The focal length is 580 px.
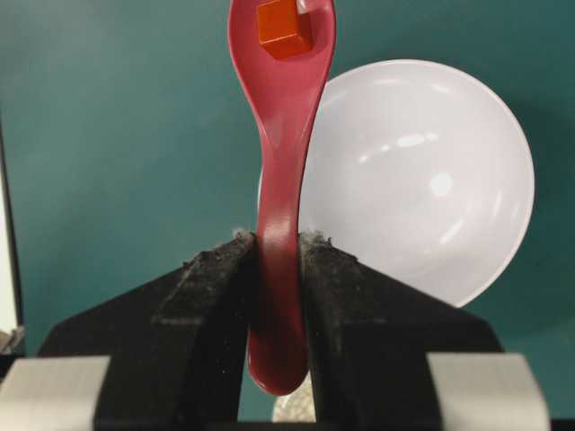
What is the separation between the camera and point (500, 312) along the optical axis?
34.2 cm

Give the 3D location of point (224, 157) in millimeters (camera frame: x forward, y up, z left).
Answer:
(440, 50, 45)

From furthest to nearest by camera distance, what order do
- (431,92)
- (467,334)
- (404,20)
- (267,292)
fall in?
(404,20), (431,92), (267,292), (467,334)

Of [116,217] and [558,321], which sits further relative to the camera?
[116,217]

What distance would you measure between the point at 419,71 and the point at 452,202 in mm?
81

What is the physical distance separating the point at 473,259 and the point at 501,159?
0.06 metres

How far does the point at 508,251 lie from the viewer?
11.40 inches

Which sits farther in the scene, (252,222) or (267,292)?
(252,222)

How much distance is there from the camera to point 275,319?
15.4cm

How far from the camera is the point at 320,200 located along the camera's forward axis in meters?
0.37

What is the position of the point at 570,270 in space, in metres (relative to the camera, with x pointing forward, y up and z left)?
(0.333, -0.027, -0.163)

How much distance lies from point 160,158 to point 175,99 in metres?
0.05

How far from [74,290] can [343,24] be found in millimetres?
293

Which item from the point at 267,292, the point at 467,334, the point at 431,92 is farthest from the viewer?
the point at 431,92

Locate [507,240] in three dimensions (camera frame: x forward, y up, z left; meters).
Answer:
(0.297, -0.008, -0.114)

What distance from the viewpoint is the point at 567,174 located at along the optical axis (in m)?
0.34

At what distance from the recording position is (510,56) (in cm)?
37.1

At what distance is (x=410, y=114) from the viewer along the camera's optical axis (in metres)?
0.35

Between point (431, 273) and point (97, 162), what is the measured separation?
295 mm

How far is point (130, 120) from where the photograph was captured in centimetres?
48.5

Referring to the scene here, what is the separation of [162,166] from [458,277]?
0.25 m

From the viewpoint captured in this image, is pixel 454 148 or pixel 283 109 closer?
pixel 283 109

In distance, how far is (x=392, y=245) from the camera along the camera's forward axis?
35.9 cm
